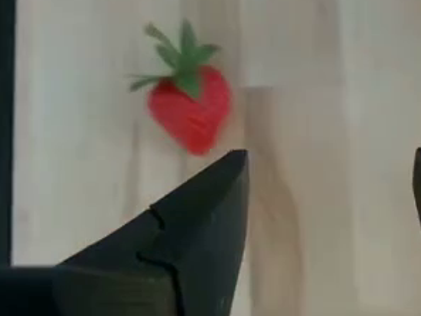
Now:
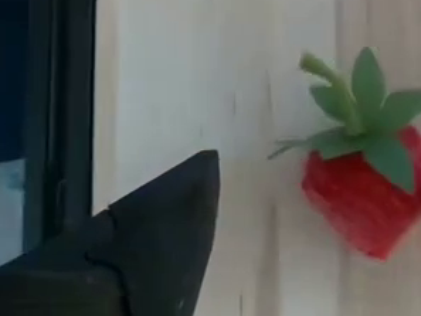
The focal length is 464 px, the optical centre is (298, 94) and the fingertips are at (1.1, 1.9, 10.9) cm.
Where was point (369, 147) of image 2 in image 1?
[185, 80]
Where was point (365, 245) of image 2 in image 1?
[190, 146]
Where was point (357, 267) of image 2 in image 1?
[188, 162]
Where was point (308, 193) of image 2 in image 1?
[153, 112]
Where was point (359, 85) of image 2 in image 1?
[183, 44]
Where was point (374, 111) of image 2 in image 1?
[187, 57]
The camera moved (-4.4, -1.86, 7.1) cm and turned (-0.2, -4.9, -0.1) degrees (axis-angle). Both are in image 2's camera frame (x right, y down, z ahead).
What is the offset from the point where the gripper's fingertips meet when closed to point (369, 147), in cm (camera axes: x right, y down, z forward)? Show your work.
Match in image 1: (185, 80)
Lens distortion: small
Without the rotation = (185, 80) rotated by (0.2, 4.9, 0.1) degrees = (226, 78)
Parallax in x = 226 - 369 = -143 px
Pixels from centre = 226 - 298 = -72 px
Depth = (focal length * move right - pixels from centre * move ahead) / parallax = (464 * (-4.4) - (-72) * 7.1) / (-143) = (-2041.6 - (-511.2)) / (-143) = -1530.4 / (-143) = 10.7 cm
Right of the camera = (x - centre x) * depth / focal length = (369 - 298) * 10.7 / 464 = 1.6 cm
Down from the camera = (y - centre y) * depth / focal length = (147 - 94) * 10.7 / 464 = 1.2 cm
From the fingertips = (right, down, depth) - fingertips = (1.6, 1.2, 10.7) - (1.1, 1.9, 10.9) = (0.5, -0.7, -0.2) cm
If I closed now, would that point be between the fingertips? yes
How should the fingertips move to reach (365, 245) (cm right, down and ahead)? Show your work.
Match in image 1: (190, 146)
Lens distortion: small
Without the rotation = (190, 146) rotated by (0.2, 4.9, 0.1) degrees = (231, 143)
Parallax in x = 231 - 365 = -134 px
Pixels from centre = 231 - 298 = -67 px
Depth = (focal length * move right - pixels from centre * move ahead) / parallax = (464 * (-4.4) - (-67) * 7.1) / (-134) = (-2041.6 - (-475.7)) / (-134) = -1565.9 / (-134) = 11.7 cm
Right of the camera = (x - centre x) * depth / focal length = (365 - 298) * 11.7 / 464 = 1.7 cm
Down from the camera = (y - centre y) * depth / focal length = (245 - 94) * 11.7 / 464 = 3.8 cm
From the fingertips = (right, down, depth) - fingertips = (1.7, 3.8, 11.7) - (1.1, 1.9, 10.9) = (0.6, 1.9, 0.8) cm
If I closed now, would that point be between the fingertips? no
